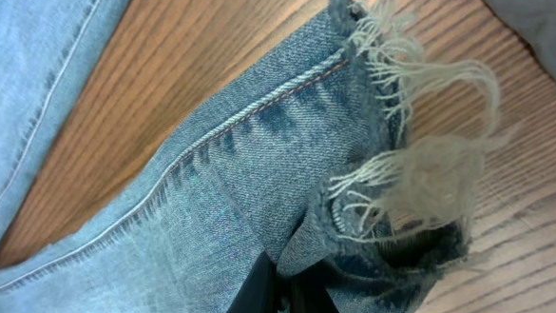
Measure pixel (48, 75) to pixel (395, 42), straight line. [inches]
around 11 in
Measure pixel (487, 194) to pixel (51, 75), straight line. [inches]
around 13 in
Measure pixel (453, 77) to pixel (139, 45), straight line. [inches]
around 8 in
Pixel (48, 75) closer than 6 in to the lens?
no
